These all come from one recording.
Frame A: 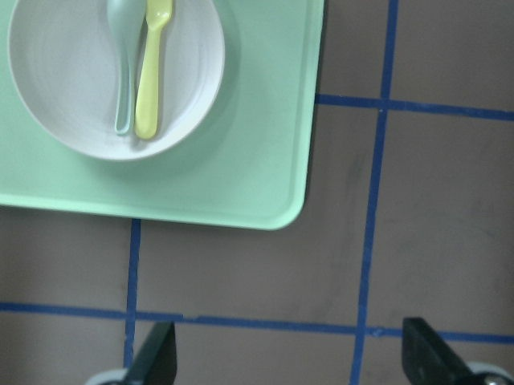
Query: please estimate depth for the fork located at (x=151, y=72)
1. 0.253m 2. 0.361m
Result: 2
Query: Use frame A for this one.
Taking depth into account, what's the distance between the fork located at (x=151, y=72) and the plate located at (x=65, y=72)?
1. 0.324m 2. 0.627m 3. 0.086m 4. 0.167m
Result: 3
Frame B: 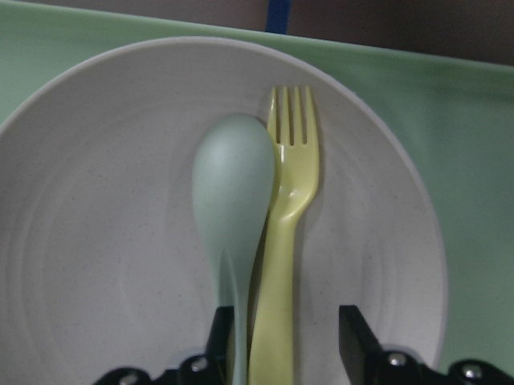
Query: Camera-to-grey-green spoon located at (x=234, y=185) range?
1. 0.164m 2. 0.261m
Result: 1
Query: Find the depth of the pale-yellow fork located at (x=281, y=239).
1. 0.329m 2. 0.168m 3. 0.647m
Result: 2
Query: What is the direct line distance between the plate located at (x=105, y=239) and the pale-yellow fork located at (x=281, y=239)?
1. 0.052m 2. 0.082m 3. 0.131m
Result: 2
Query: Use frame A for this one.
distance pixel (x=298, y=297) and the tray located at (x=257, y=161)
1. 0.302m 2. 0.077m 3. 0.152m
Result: 3
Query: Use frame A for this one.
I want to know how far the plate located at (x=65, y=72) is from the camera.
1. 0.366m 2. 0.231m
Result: 1
